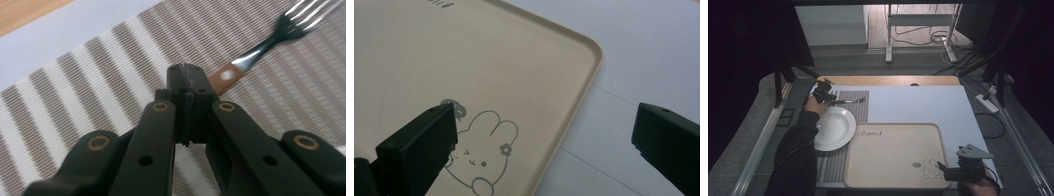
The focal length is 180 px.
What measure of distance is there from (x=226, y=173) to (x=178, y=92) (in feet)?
0.129

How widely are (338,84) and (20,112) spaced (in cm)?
22.7

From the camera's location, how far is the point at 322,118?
0.127 meters

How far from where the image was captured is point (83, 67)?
13.4 cm

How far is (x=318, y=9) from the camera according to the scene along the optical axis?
0.137 meters

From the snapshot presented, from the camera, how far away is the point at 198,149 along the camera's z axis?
0.126m

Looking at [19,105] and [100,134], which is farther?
[19,105]

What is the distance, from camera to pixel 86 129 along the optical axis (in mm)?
126

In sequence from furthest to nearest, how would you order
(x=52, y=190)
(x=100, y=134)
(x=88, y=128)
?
(x=88, y=128) > (x=100, y=134) > (x=52, y=190)

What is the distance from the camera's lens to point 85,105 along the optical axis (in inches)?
5.07

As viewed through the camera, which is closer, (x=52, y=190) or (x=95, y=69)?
(x=52, y=190)

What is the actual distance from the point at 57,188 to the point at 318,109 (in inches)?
6.12

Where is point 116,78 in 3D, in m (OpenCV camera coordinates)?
(-0.041, -0.014, 0.132)

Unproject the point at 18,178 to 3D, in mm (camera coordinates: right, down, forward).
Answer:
(-102, 53, 120)

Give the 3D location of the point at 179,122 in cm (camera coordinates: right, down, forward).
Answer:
(0.3, 1.2, 8.9)

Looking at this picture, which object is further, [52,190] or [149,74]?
[149,74]

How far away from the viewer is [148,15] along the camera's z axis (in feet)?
0.457

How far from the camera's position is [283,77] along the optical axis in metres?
0.132

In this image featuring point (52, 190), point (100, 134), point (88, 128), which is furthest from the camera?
point (88, 128)

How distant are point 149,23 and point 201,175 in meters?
0.116

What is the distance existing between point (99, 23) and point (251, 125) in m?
0.130

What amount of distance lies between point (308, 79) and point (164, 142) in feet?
0.412

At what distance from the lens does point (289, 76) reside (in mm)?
132
